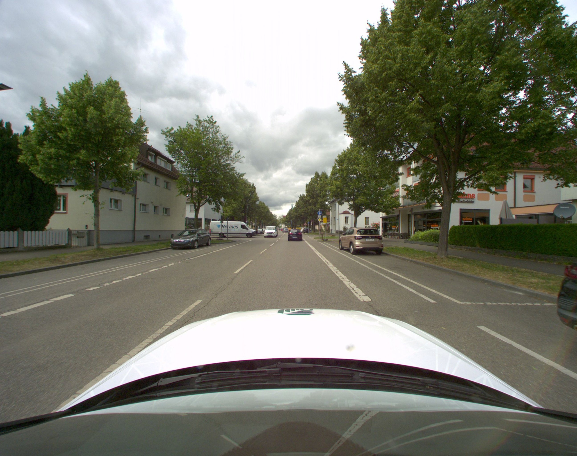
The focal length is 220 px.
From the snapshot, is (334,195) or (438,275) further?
(334,195)

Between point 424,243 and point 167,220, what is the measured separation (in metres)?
25.0

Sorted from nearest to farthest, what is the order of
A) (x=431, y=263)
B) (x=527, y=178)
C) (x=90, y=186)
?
1. (x=431, y=263)
2. (x=90, y=186)
3. (x=527, y=178)

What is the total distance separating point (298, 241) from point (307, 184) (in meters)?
28.8

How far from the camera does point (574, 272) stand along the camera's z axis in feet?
8.07

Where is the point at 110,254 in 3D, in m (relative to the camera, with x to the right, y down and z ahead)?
(-9.62, 1.43, 11.44)

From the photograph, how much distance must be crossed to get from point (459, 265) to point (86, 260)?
51.1 feet

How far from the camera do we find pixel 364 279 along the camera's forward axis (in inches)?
249

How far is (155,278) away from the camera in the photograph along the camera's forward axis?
6429mm

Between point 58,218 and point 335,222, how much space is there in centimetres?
4533

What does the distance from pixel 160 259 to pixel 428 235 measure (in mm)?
17875

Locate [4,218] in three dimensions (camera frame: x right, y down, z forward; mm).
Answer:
(-14046, -419, 10531)

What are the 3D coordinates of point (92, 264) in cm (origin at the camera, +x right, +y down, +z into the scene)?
(-858, 160, 924)

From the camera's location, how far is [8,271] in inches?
284

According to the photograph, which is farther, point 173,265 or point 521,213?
point 521,213

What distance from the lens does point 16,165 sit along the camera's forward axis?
35.5 ft

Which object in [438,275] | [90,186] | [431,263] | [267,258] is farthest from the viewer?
[90,186]

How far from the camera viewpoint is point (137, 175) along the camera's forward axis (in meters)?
13.8

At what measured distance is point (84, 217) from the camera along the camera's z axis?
589 inches

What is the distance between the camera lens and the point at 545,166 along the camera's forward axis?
7874 mm

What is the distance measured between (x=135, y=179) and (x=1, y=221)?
232 inches

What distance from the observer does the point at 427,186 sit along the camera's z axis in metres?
11.7

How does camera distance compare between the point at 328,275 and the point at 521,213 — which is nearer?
the point at 328,275
